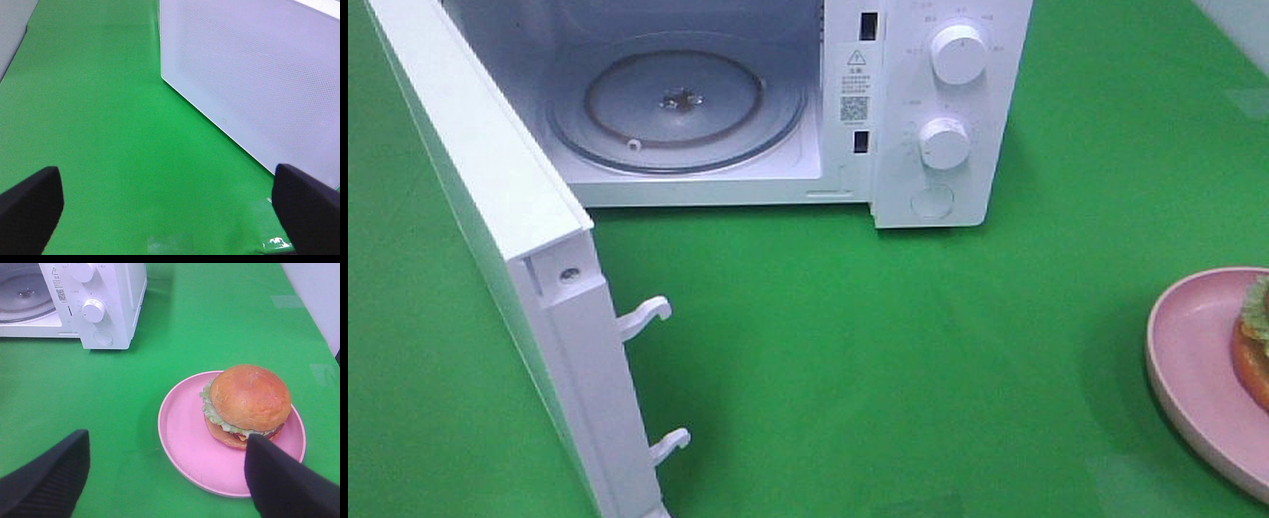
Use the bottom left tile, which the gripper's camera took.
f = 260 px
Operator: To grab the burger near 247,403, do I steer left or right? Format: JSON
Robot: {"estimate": "right"}
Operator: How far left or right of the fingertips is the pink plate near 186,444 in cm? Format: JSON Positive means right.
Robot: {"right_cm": 2.2}
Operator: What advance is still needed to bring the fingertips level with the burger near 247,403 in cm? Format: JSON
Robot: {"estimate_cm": 18.0}
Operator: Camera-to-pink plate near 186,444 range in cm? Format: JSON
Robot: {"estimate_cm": 37.3}
